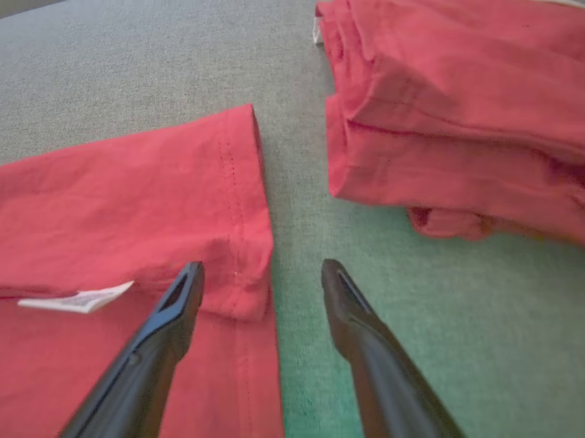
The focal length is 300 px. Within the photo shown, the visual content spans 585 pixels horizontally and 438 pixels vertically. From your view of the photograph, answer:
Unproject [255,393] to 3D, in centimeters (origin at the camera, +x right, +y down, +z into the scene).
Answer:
(-1.5, 7.2, 11.7)

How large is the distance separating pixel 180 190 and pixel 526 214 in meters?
0.140

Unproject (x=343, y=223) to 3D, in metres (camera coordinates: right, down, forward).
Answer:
(0.024, 0.002, 0.149)

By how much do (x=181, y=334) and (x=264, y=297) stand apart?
0.162 ft

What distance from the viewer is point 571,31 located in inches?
5.92

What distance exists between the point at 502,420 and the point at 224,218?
5.53 inches

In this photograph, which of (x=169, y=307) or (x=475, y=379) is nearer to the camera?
(x=169, y=307)

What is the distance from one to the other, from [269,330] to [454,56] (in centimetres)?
12.2

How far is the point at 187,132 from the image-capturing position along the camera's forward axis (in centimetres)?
14.7

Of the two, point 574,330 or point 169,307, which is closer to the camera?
point 169,307

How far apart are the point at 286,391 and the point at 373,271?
6.6 cm

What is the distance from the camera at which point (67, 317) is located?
126mm

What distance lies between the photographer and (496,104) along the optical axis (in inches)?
4.25

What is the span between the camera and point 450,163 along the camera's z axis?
0.119m

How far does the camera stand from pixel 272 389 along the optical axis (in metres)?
0.118

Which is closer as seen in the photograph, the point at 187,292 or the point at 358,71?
the point at 187,292

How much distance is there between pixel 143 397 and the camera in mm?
58

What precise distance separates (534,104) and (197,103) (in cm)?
16.1

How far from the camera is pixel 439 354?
12.8cm

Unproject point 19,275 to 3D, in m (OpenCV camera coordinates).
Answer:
(-0.125, 0.026, 0.121)

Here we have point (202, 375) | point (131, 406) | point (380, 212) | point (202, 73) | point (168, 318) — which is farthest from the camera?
point (202, 73)

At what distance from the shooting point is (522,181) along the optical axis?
11.6cm

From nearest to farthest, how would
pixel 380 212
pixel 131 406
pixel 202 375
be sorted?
pixel 131 406, pixel 202 375, pixel 380 212
